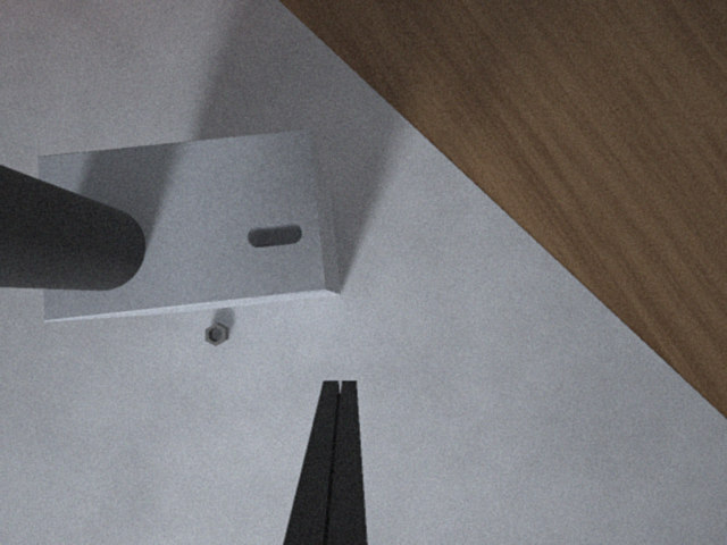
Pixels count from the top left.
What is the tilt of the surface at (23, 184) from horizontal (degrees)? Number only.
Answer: 89
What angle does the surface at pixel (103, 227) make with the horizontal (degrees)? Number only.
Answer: 90
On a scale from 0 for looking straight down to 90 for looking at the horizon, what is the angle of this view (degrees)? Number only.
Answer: 5
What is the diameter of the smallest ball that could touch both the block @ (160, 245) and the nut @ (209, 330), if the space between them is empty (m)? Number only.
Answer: 0.007
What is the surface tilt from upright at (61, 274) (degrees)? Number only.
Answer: 0
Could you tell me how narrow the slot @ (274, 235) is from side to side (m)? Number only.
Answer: 0.006
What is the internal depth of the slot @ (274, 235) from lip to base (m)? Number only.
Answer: 0.009
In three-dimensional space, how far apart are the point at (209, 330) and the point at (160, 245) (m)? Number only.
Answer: 0.078
